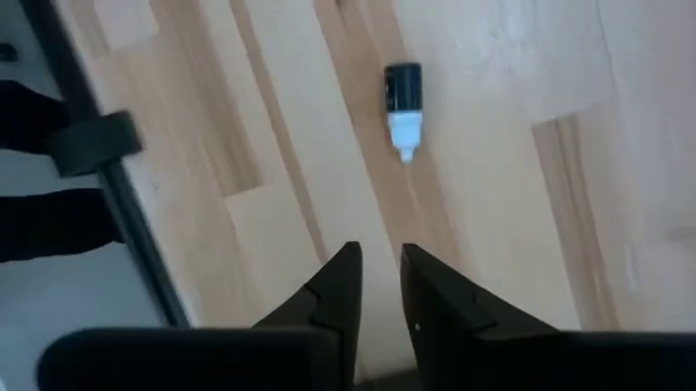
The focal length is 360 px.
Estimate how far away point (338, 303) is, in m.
0.068
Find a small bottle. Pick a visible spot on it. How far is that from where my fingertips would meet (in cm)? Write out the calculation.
Where the fingertips would meet: at (383, 257), depth ~ 10.9 cm
Small bottle: at (402, 74), depth ~ 17.7 cm
Ahead = object depth - fingertip depth = 17.7 - 10.9 = 6.8 cm
Right of the fingertips ~ 1.6 cm
Down from the fingertips ~ -8.0 cm
Distance = sqrt(ahead**2 + right**2 + down**2) = sqrt(6.8**2 + 1.6**2 + (-8.0)**2) = 10.6 cm
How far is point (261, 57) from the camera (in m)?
0.196
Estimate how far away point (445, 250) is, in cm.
20.3
